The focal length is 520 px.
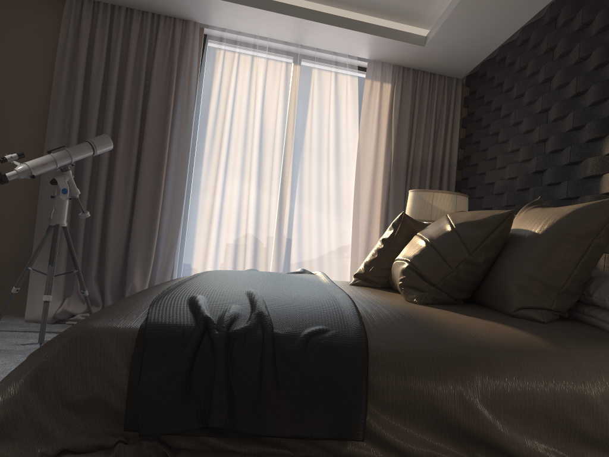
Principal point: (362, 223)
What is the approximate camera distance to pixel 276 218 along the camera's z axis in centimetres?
461

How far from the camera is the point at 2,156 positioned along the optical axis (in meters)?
3.99

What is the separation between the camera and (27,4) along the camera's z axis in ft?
13.3

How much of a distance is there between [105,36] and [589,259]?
3939 mm

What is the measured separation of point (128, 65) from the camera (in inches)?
162

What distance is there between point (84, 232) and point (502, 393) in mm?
3635

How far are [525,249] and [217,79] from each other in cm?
338

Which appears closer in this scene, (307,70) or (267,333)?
(267,333)

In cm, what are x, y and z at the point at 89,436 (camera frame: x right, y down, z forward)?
(-62, 48, 119)

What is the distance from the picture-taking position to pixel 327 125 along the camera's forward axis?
469 cm

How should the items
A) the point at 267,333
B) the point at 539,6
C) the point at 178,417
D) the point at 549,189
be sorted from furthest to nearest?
1. the point at 539,6
2. the point at 549,189
3. the point at 267,333
4. the point at 178,417

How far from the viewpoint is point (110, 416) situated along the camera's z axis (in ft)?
4.04

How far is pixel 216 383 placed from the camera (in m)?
1.21

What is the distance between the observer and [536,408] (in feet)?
4.52

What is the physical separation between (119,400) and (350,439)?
546mm

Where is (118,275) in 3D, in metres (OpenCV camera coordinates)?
(-1.88, 0.40, 4.03)

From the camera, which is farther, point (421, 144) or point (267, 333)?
point (421, 144)

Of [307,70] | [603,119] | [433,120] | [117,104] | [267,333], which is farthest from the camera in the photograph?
[433,120]

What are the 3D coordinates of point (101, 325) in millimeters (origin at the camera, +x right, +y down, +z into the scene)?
(-640, 251, 1284)

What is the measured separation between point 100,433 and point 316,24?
357 cm

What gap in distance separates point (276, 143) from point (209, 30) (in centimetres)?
108

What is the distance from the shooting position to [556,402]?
1386mm

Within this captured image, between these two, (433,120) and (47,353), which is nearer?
(47,353)
